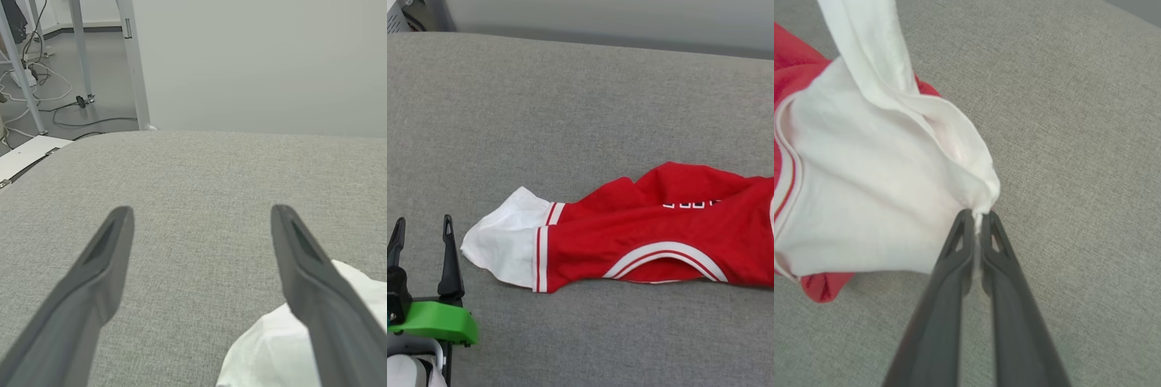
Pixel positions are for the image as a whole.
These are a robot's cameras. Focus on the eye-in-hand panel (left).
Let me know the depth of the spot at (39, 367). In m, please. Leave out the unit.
0.059
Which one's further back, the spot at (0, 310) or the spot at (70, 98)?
spot at (70, 98)
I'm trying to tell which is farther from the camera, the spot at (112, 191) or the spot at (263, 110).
spot at (263, 110)
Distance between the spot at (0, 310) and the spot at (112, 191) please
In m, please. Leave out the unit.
0.146
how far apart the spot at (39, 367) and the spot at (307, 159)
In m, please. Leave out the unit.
0.341
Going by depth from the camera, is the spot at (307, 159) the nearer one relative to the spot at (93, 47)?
yes
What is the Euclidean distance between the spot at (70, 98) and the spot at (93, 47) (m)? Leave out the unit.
1.134
